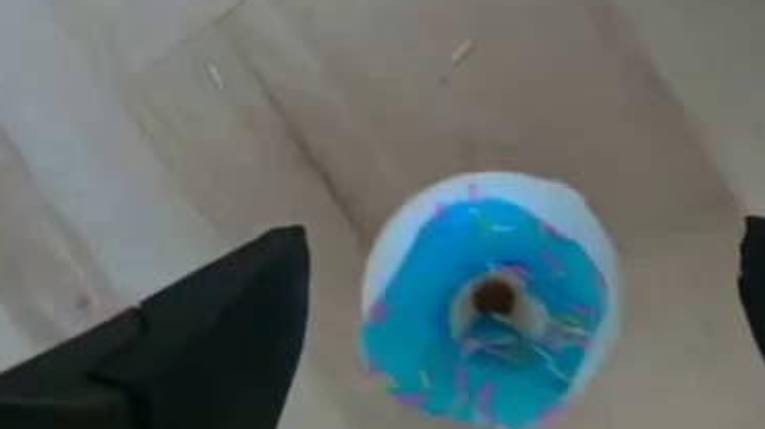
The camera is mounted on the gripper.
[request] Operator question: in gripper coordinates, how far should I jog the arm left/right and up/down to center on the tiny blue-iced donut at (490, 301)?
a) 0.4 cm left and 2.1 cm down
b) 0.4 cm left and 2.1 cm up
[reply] a
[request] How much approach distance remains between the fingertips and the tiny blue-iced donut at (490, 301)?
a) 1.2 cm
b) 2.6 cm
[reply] a
